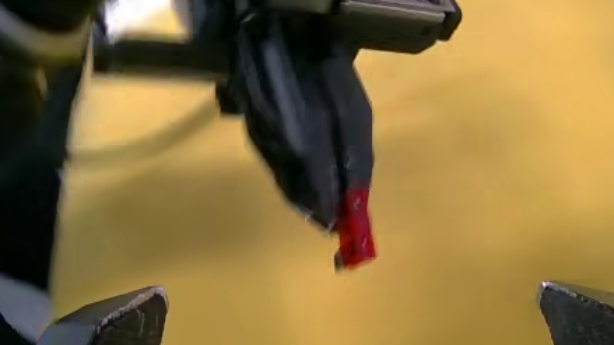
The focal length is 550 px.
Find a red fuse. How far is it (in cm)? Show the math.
Pixel: (357, 233)
Opposite edges: (355, 187), (355, 267)
Span in the image = 267 - 187 = 80 px
Real span ≈ 2.1 cm
Depth = focal length * real span / span in the image = 550 * 2.1 / 80 = 14.4 cm
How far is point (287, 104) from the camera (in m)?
0.15
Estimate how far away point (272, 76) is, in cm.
16.0
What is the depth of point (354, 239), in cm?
14.1
